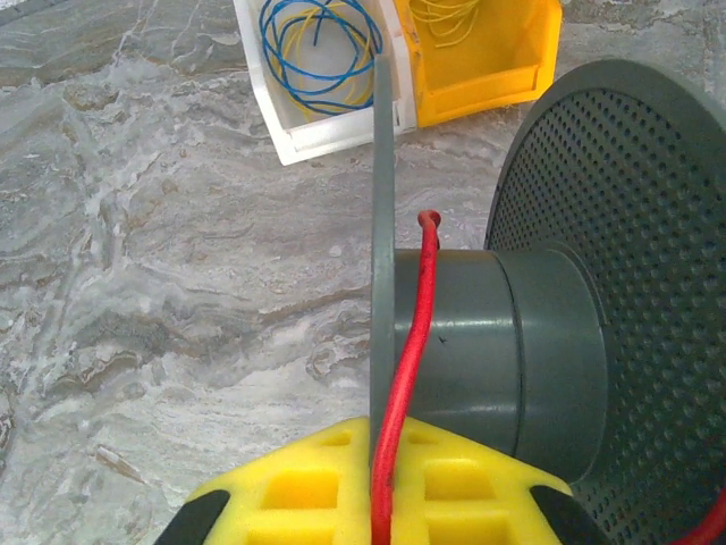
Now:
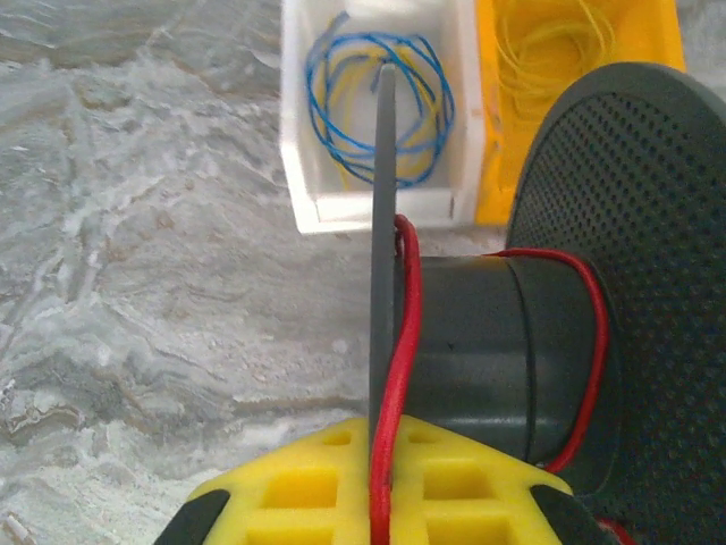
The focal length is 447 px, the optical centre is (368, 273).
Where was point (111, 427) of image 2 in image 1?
[165, 359]
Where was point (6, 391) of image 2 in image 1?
[71, 352]
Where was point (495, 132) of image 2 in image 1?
[414, 44]
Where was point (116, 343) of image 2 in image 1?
[153, 292]
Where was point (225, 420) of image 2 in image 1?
[257, 331]
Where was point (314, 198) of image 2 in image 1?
[288, 131]
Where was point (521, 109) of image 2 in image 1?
[436, 34]
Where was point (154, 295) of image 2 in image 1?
[175, 247]
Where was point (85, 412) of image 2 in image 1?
[141, 352]
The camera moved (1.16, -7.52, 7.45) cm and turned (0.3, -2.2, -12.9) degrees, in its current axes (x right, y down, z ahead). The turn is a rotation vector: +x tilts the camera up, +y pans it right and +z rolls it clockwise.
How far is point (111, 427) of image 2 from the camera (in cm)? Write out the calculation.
Match in image 1: (165, 359)
Lens distortion: small
Without the rotation = (165, 359) rotated by (-0.3, 2.2, 12.9) degrees = (171, 315)
Parallax in y = 315 − 427 = -112 px
Pixels from centre = 315 − 273 = 42 px
Depth = (focal length × move down − pixels from centre × move ahead) ÷ parallax = (447 × (-7.52) − 42 × 7.45) ÷ (-112) = (-3361.44 − 312.9) ÷ (-112) = -3674.34 ÷ (-112) = 32.8 cm
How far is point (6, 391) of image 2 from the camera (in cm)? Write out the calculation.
Match in image 1: (71, 352)
Lens distortion: small
Without the rotation = (71, 352) rotated by (-0.3, 2.2, 12.9) degrees = (85, 288)
Parallax in y = 288 − 391 = -103 px
Pixels from centre = 288 − 273 = 15 px
Depth = (focal length × move down − pixels from centre × move ahead) ÷ parallax = (447 × (-7.52) − 15 × 7.45) ÷ (-103) = (-3361.44 − 111.75) ÷ (-103) = -3473.19 ÷ (-103) = 33.7 cm
